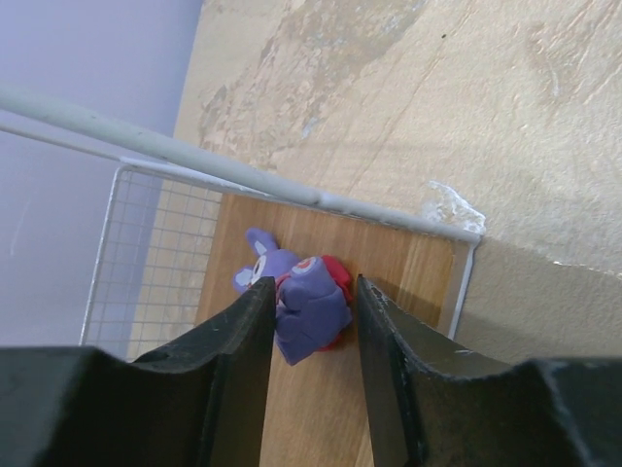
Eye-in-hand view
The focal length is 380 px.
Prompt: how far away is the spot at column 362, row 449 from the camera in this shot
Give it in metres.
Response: Approx. 0.151 m

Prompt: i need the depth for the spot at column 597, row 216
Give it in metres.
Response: Approx. 0.114 m

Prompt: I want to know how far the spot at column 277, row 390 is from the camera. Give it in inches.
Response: Approx. 7.7 in

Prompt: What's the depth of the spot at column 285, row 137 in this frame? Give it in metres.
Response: Approx. 0.249 m

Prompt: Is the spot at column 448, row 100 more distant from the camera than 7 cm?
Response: Yes

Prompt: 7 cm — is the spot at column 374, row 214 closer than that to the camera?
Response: No

